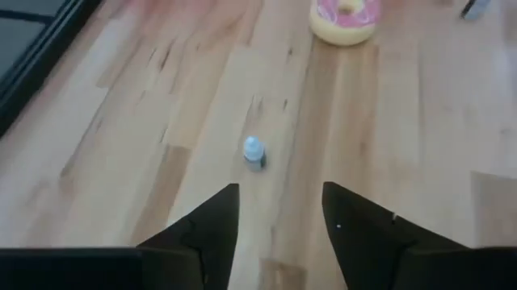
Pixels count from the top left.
* **end effector to the pink donut seen at (346,18) axial (centimeters):** 23.9
* **finger alignment to the pink donut seen at (346,18) (centimeters):** right: 8.9, up: 9.4
* **fingertip-to-tiny bottle seen at (254,151) lateral offset (centimeters):** left: 1.6
* **the tiny bottle seen at (254,151) along-axis offset from the gripper tips (centimeters):** 12.6
